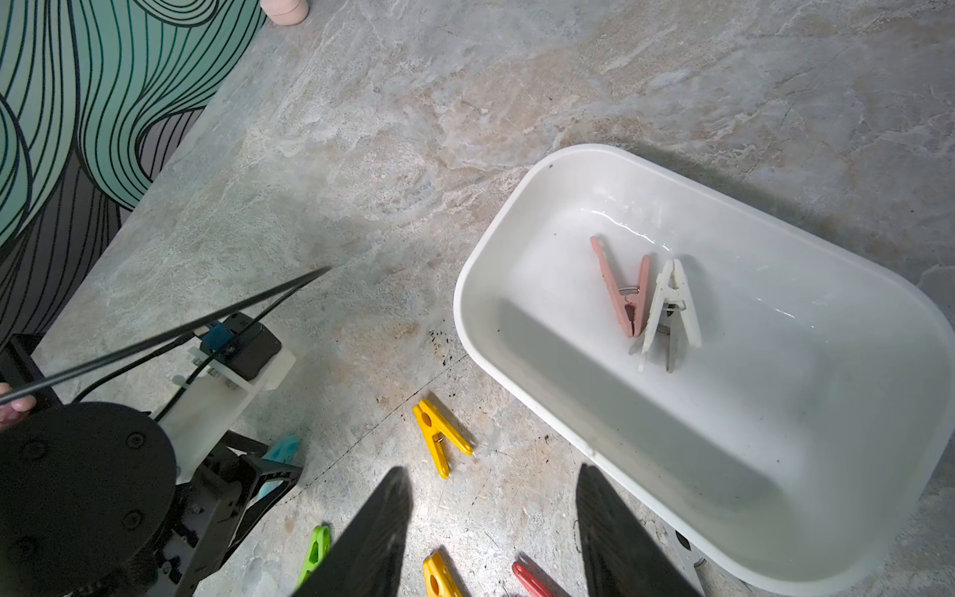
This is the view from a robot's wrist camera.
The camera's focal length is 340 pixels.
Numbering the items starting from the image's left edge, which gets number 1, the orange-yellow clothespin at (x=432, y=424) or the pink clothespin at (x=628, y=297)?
the orange-yellow clothespin
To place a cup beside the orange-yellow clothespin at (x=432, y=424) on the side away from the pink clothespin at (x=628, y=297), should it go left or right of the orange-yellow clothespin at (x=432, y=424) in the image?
left
